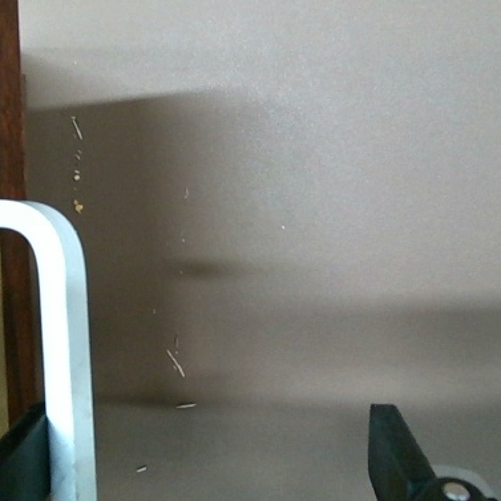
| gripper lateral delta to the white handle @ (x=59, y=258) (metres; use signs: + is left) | +0.040 |
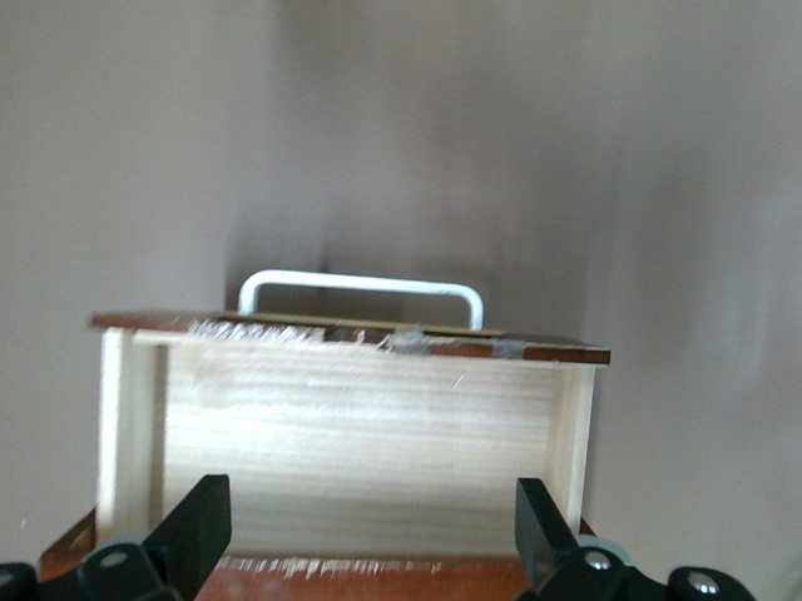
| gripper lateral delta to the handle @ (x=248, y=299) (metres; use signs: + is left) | +0.129 |
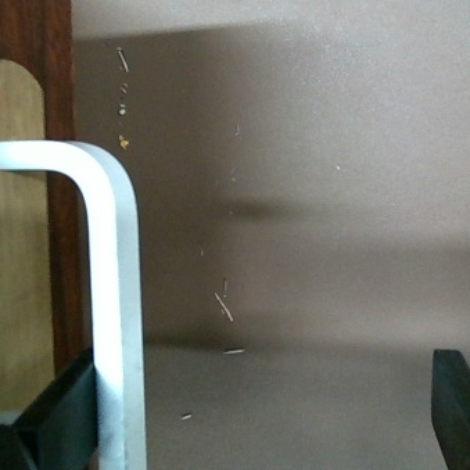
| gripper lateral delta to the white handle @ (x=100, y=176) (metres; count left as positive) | +0.042 |
